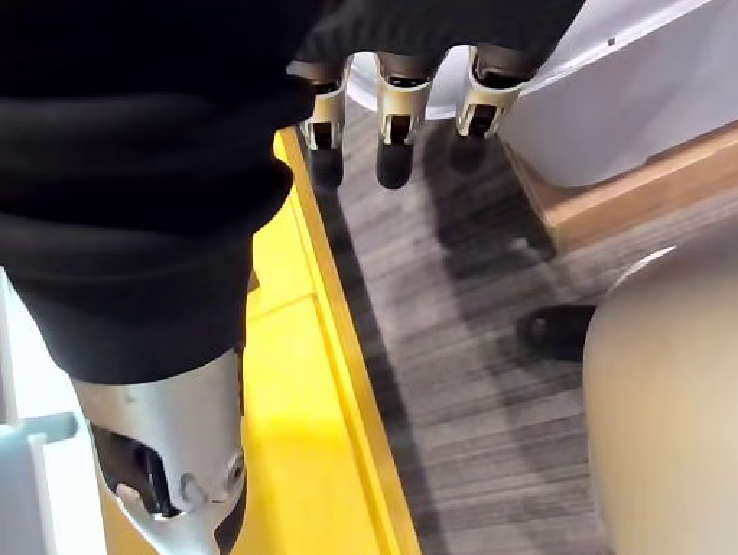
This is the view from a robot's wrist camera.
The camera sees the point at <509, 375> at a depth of 60 centimeters.
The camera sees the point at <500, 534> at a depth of 59 centimeters.
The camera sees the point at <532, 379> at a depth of 59 centimeters.
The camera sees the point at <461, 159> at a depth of 17 centimeters.
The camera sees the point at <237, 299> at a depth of 7 centimeters.
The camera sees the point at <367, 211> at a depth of 72 centimeters.
